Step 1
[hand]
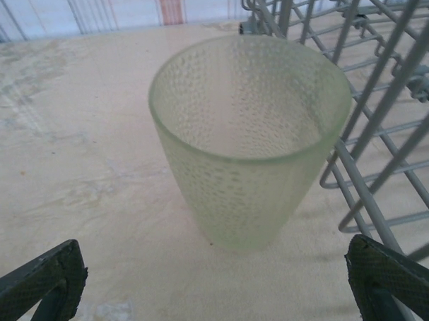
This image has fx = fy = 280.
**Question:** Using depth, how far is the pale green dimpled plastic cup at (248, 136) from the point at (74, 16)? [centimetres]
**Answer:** About 36.9 cm apart.

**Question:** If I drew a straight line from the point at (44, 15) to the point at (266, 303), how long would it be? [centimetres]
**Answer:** 46.1 cm or so.

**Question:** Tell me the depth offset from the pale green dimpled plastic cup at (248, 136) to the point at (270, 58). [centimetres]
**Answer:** I'd say -4.0 cm.

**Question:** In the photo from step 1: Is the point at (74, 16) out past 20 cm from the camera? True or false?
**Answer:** true

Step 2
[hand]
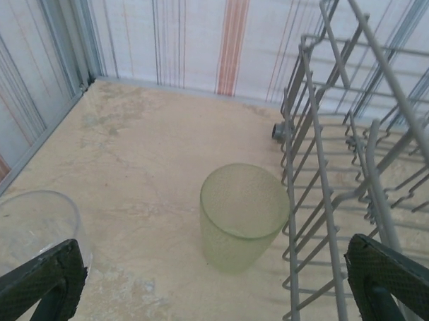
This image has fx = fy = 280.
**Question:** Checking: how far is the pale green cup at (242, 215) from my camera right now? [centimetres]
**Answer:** I'd say 32.8 cm.

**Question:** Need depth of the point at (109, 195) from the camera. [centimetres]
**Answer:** That's 36.5 cm.

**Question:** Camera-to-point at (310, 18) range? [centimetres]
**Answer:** About 44.0 cm from the camera.

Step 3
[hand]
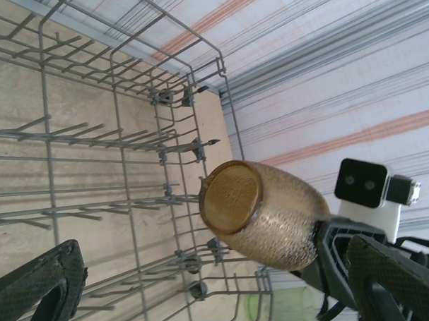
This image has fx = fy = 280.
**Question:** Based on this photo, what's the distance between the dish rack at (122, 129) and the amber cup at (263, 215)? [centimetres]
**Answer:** That's roughly 36.4 cm.

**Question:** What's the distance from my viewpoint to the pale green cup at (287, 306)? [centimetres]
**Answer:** Maybe 58.0 cm.

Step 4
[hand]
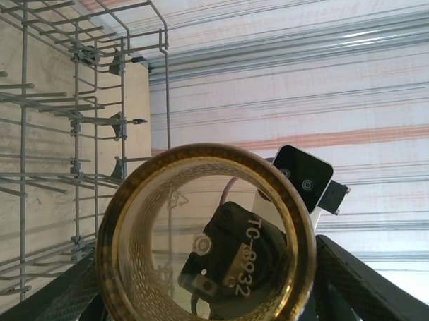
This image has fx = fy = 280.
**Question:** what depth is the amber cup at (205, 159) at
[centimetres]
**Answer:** About 8.0 cm.

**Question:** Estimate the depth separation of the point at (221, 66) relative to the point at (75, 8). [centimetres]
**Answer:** The point at (221, 66) is farther by 29.2 cm.

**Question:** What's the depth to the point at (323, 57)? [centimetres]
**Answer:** Somewhere near 72.3 cm.

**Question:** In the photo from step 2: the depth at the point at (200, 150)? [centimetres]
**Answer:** 43.1 cm, roughly.

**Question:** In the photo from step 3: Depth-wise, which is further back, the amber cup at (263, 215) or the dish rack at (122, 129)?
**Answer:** The dish rack is farther.

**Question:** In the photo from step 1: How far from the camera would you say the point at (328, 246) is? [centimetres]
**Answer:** 18.3 cm or so.

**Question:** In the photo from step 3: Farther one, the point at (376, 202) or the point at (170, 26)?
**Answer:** I'd go with the point at (170, 26).

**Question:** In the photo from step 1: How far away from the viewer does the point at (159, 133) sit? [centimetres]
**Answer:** Depth: 10.4 cm.

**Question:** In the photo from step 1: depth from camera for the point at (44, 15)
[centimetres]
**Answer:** Its depth is about 38.6 cm.

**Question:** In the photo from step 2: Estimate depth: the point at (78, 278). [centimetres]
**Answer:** About 9.4 cm.

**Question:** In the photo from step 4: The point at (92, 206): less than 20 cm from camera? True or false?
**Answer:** false

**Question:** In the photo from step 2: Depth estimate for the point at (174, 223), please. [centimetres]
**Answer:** 34.6 cm from the camera.

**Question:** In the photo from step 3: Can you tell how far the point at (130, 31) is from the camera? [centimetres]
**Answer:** The camera is 54.2 cm from the point at (130, 31).

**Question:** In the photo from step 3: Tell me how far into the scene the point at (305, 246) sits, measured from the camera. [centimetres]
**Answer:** Approximately 18.2 cm.

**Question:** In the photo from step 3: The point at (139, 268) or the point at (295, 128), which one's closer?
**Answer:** The closer one is the point at (139, 268).

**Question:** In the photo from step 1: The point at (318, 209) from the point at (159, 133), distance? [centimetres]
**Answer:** Looks like 14.2 cm.

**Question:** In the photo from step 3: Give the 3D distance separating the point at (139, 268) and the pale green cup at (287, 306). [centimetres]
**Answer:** Estimated: 34.7 cm.

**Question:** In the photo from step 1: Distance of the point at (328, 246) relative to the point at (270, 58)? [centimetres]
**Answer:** roughly 12.7 cm

